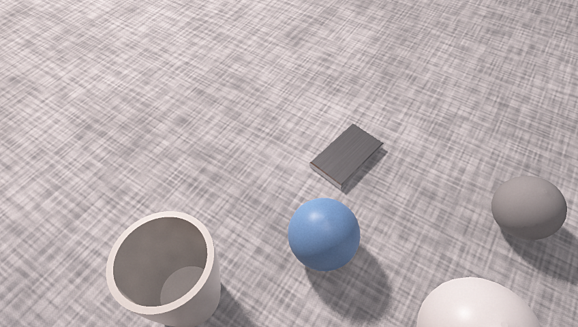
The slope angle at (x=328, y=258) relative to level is 63 deg.
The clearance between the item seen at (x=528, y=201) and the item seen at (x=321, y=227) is 0.088 m.
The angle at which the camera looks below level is 56 deg.
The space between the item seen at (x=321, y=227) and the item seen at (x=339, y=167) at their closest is 0.027 m.
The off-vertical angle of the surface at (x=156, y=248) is 6 deg.
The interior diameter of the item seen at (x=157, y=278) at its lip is 0.043 m.
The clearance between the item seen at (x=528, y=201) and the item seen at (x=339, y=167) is 0.080 m.
